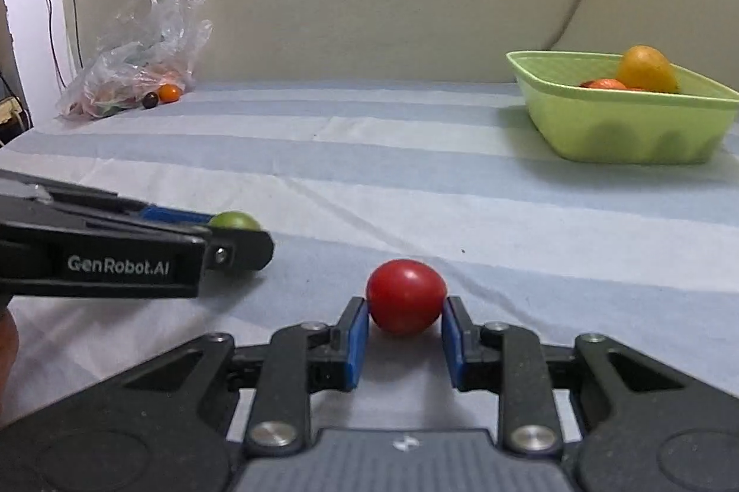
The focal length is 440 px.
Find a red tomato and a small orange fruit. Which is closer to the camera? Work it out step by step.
Red tomato: at (405, 304), depth ≈ 13.9 cm
Small orange fruit: at (168, 93), depth ≈ 54.9 cm
Compare the depths: 13.9 < 54.9
Answer: red tomato
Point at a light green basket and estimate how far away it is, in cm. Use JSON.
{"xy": [626, 132], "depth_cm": 25.7}
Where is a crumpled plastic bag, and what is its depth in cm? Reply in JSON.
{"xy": [142, 49], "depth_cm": 54.0}
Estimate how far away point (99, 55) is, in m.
0.524
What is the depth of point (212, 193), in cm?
28.4
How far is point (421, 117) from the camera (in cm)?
38.2
